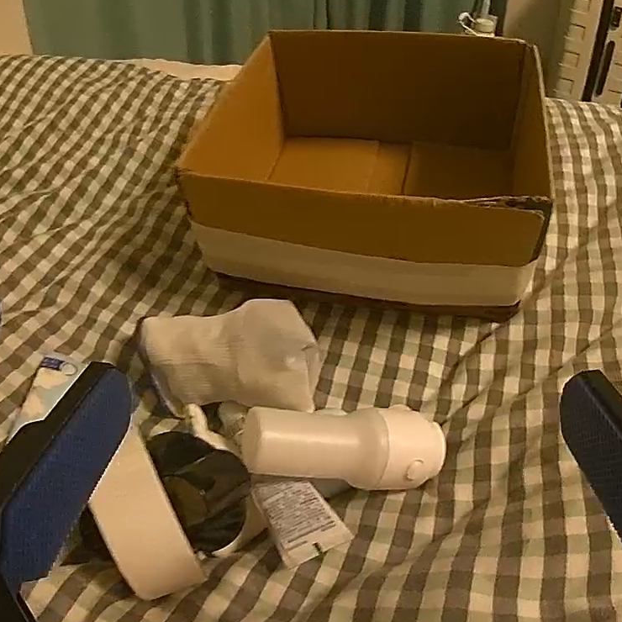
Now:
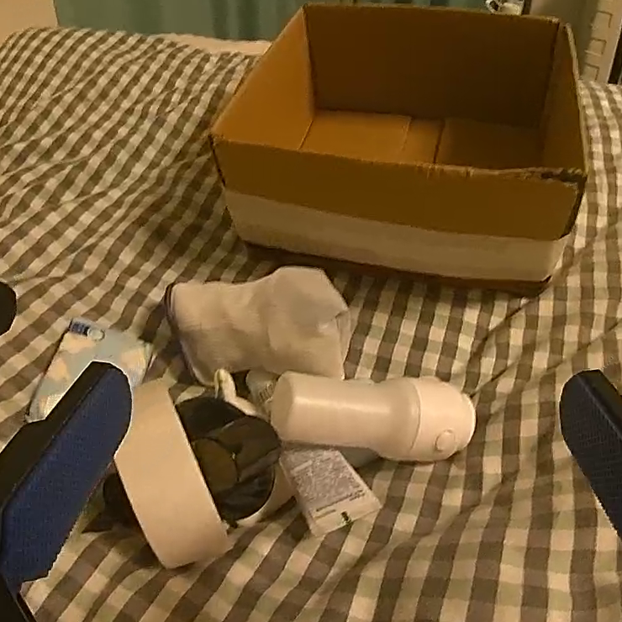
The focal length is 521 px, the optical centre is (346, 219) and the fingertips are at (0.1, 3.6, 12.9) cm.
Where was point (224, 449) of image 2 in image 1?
[193, 486]
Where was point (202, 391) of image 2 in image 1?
[175, 424]
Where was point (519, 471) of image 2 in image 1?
[490, 499]
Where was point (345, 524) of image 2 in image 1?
[318, 554]
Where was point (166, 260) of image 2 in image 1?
[137, 292]
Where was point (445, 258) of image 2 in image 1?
[415, 286]
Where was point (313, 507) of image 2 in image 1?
[284, 539]
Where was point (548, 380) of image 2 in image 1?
[518, 406]
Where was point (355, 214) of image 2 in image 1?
[321, 246]
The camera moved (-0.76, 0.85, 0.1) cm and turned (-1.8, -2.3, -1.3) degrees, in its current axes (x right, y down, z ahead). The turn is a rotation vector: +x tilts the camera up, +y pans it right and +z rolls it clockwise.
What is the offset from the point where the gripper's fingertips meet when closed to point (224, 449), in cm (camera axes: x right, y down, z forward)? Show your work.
Match in image 1: (193, 486)
Lens distortion: too large to triangulate
Depth ≈ 18.8 cm
Right of the camera ≈ -4.9 cm
Down from the camera ≈ 9.1 cm
From the fingertips = (right, down, depth) - fingertips = (-4.9, 9.1, 18.8) - (0.1, 3.6, 12.9) = (-5.0, 5.5, 5.9) cm
If I closed now, would that point be between the fingertips? no
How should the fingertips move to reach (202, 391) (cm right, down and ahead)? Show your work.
Match in image 1: (175, 424)
Lens distortion: too large to triangulate
Depth ≈ 28.2 cm
Right of the camera ≈ -8.3 cm
Down from the camera ≈ 9.9 cm
From the fingertips = (right, down, depth) - fingertips = (-8.3, 9.9, 28.2) - (0.1, 3.6, 12.9) = (-8.4, 6.3, 15.3) cm
If I closed now, would that point be between the fingertips? no
